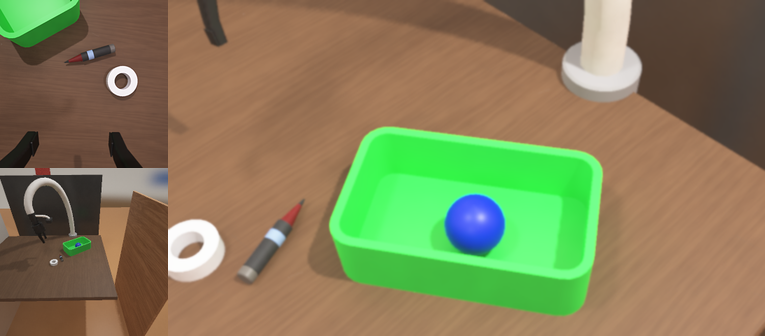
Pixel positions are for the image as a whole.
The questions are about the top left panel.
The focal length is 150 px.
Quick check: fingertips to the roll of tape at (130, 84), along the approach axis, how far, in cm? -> 15.2 cm
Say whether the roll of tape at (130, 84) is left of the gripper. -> no
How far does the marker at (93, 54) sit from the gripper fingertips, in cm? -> 17.6 cm
